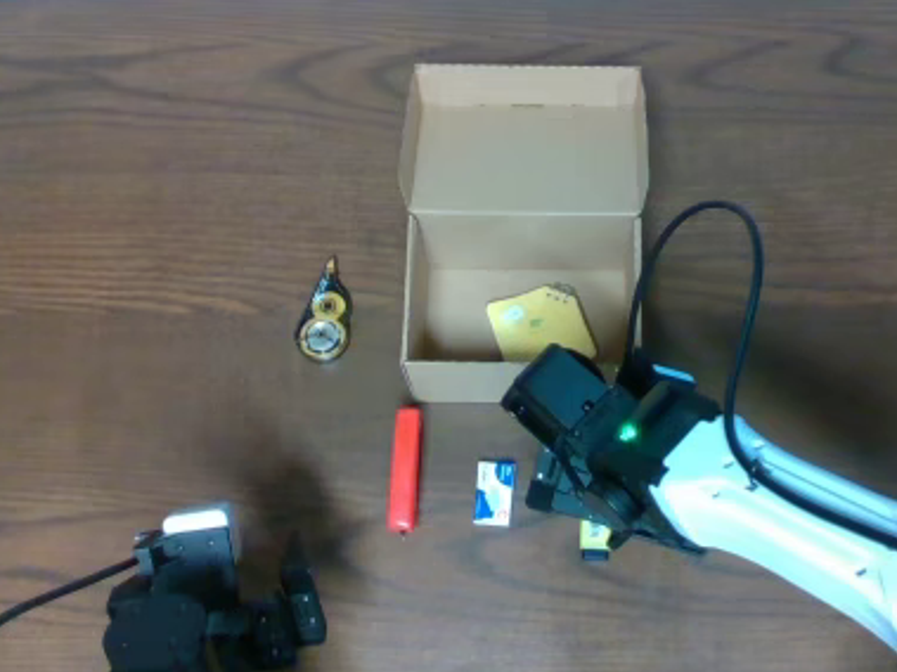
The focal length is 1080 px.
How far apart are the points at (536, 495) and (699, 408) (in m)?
0.236
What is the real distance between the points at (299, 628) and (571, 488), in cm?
21.6
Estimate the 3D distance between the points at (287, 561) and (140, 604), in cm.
13.8
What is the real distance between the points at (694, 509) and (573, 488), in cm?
22.4
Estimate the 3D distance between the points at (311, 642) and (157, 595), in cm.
15.9
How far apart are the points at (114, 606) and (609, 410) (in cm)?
36.5
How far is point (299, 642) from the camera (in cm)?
77.0
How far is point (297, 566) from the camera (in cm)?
74.6
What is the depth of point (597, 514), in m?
0.779
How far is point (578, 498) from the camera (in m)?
0.781
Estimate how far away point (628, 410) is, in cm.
66.9
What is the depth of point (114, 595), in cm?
73.4
